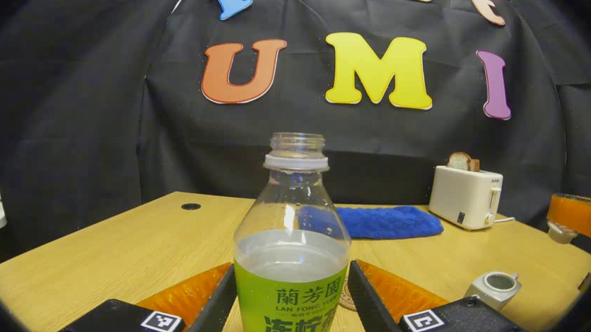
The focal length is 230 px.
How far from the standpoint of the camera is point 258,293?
3.83 inches

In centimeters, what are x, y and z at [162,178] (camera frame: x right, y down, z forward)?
(-46.5, 4.6, 68.7)

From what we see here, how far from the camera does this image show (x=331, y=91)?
2.038 feet

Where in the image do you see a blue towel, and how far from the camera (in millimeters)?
(384, 222), 425 millimeters

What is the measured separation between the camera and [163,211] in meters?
0.46

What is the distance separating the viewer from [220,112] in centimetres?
64.2

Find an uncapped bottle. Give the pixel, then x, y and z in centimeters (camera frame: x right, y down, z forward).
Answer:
(292, 270), at (-0.1, 5.5, 9.4)

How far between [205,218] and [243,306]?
38.3 centimetres

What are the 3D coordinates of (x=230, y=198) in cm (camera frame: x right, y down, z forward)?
(-19.0, 10.8, 62.4)

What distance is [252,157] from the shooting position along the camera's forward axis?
64.2cm

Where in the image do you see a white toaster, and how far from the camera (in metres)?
(467, 197), 0.405 metres

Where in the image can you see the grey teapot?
[493, 287]

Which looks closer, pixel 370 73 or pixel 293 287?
pixel 293 287

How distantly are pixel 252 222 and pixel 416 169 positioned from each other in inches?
25.08

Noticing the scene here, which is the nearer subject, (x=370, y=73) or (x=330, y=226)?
(x=330, y=226)

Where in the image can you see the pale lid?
[558, 232]

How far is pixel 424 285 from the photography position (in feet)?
0.72

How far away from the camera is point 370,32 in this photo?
59.5 cm

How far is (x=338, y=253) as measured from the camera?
0.10 m

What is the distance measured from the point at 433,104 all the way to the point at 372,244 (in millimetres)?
532

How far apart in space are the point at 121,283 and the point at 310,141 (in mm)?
290

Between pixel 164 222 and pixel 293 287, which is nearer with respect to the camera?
pixel 293 287
